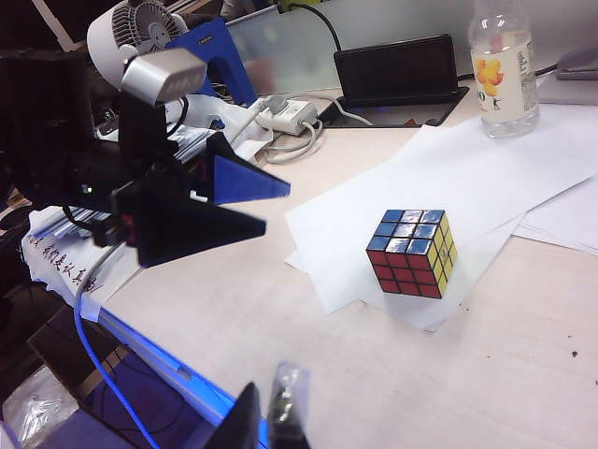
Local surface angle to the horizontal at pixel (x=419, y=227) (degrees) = 3
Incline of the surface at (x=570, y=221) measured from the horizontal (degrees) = 1
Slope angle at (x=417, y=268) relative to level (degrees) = 89
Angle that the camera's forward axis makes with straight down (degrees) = 57
